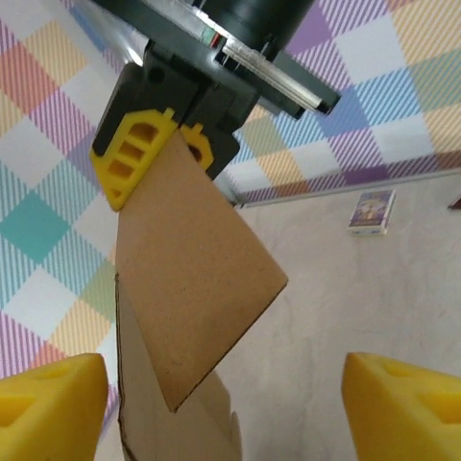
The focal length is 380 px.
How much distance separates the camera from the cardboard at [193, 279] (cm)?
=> ~9.9 centimetres
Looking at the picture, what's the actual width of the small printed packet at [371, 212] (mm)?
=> ~61 millimetres
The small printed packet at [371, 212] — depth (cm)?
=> ~61.9 centimetres
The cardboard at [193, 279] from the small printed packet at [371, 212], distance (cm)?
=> ~58.0 centimetres
